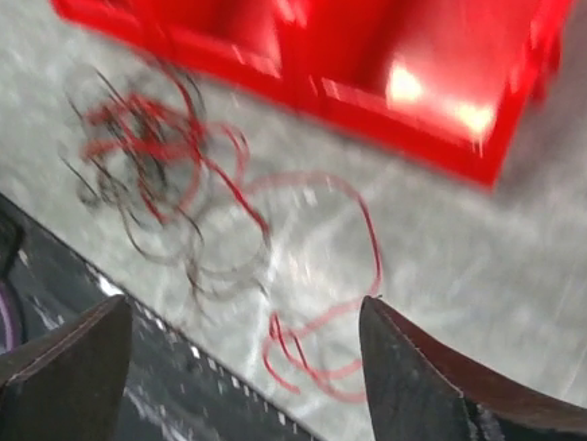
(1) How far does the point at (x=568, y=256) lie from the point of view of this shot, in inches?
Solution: ~11.1 in
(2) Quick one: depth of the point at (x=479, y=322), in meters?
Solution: ~0.298 m
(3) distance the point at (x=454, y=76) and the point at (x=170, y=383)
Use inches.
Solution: ~11.2 in
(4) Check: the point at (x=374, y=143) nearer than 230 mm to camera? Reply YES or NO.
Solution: NO
